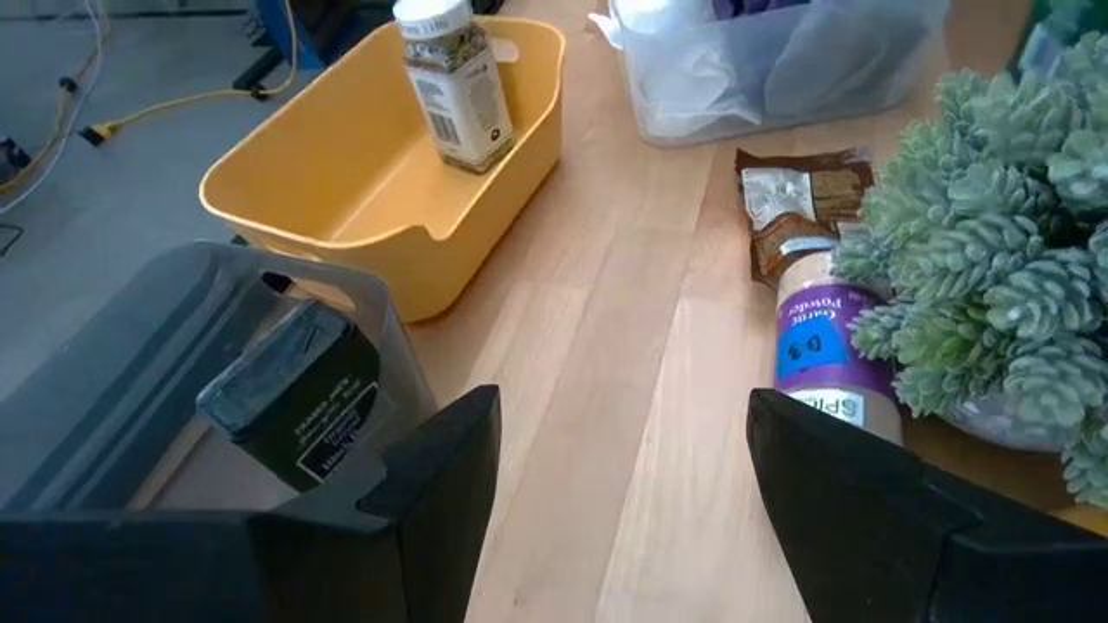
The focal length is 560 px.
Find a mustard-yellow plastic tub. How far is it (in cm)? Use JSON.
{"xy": [329, 165], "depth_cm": 36.4}
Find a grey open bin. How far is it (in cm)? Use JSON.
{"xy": [191, 312], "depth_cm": 28.0}
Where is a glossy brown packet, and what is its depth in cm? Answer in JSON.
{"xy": [800, 191], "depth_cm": 33.1}
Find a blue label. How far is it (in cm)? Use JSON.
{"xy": [828, 338], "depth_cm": 21.8}
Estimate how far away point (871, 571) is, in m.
0.069
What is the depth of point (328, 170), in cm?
36.3
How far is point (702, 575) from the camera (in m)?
0.217
